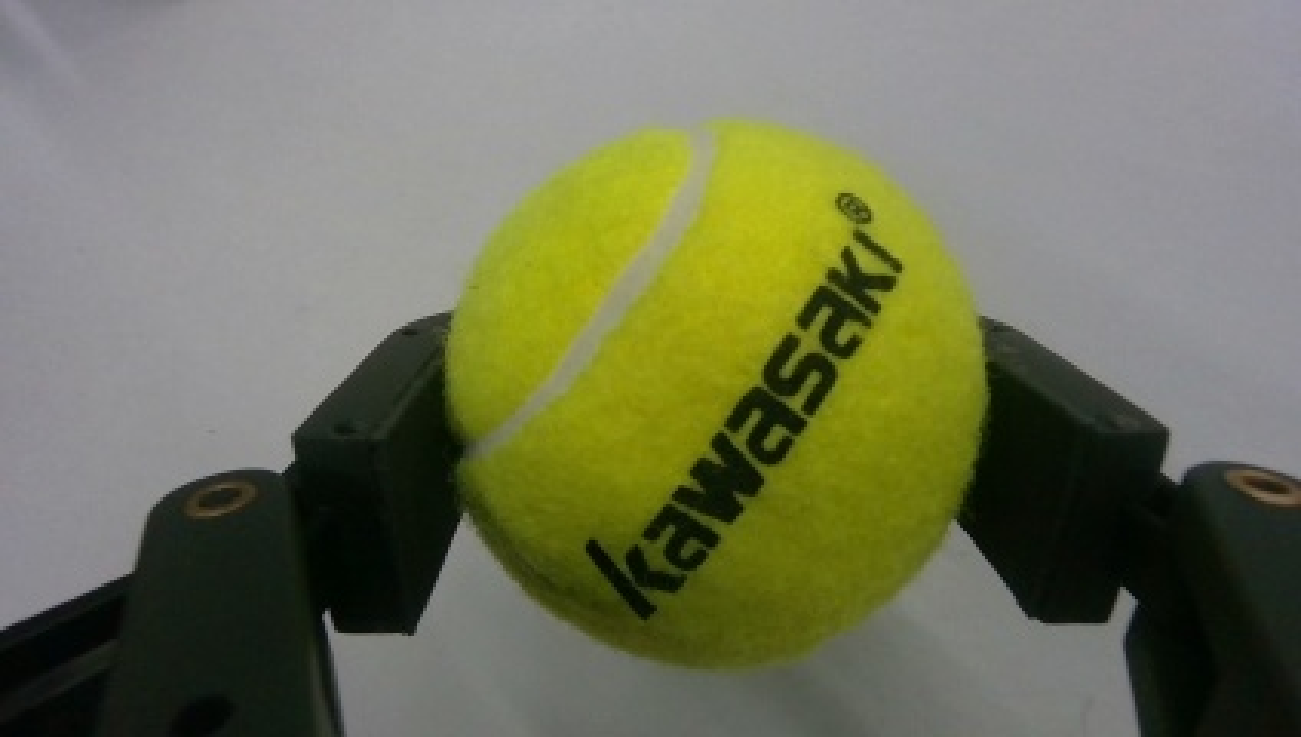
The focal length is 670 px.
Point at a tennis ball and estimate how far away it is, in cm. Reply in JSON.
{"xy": [716, 360], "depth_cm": 6.6}
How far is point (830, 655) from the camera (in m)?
0.137
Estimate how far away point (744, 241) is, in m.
0.067
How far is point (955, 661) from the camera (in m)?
0.134
